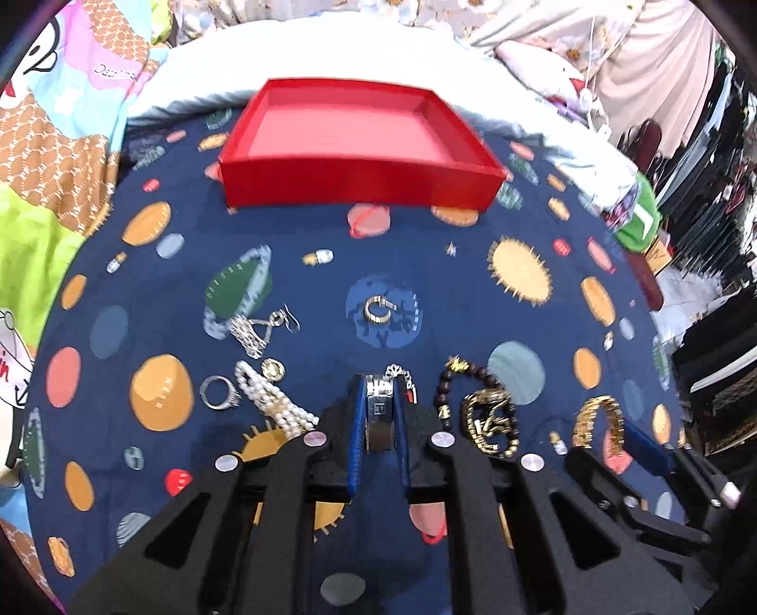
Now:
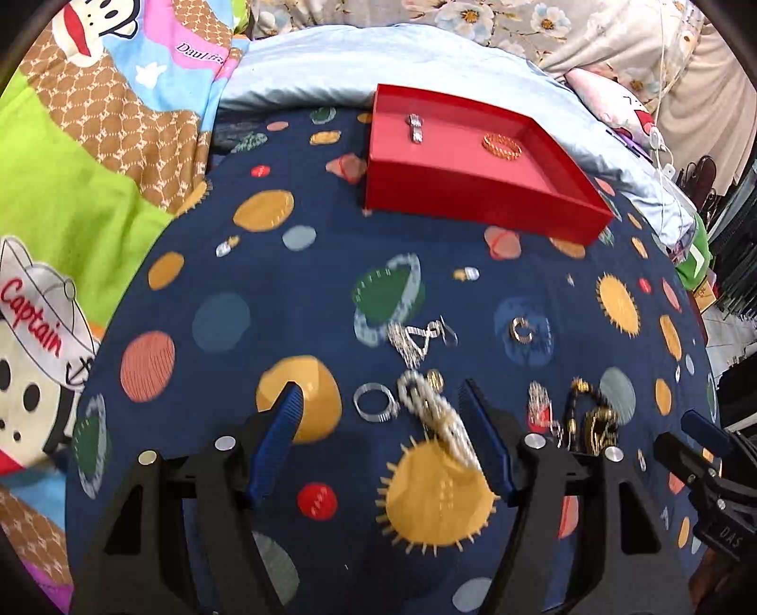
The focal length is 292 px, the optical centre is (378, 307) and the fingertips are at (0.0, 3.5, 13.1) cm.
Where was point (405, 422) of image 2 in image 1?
[247, 409]
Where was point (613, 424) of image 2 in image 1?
[506, 405]
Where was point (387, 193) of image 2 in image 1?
[246, 190]
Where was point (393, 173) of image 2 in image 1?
[248, 170]
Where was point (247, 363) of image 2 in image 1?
[124, 365]
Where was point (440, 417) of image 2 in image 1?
[271, 404]
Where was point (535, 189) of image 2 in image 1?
[410, 160]
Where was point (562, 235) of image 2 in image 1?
[447, 204]
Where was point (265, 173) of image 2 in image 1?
[154, 187]
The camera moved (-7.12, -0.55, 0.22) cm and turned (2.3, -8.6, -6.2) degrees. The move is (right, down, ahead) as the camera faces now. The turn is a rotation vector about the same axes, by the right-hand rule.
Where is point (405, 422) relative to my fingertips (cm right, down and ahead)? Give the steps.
In image 1: (247, 409)
Lens distortion: too large to triangulate
Depth: about 14.7 cm
Right of the camera: about 1.4 cm
Down from the camera: about 6.1 cm
From the fingertips = (right, down, depth) - fingertips = (1.4, 6.1, 14.7) - (0.0, 3.5, 13.1) = (1.4, 2.6, 1.6) cm
Between the fingers? no
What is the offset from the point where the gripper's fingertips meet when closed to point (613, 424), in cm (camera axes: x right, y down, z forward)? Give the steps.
In image 1: (506, 405)
Lens distortion: too large to triangulate
Depth: about 14.2 cm
Right of the camera: about 16.5 cm
Down from the camera: about 8.2 cm
From the fingertips = (right, down, depth) - fingertips = (16.5, 8.2, 14.2) - (0.0, 3.5, 13.1) = (16.5, 4.7, 1.1) cm
Between the fingers? no
